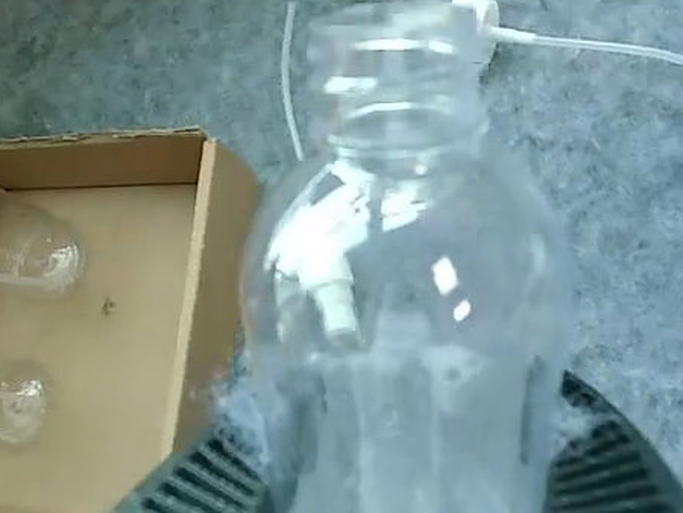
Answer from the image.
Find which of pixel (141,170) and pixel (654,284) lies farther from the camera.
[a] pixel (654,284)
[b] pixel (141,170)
[b]
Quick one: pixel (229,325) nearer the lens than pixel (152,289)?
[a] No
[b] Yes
[b]
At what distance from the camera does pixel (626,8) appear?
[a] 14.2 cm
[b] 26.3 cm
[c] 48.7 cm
[b]
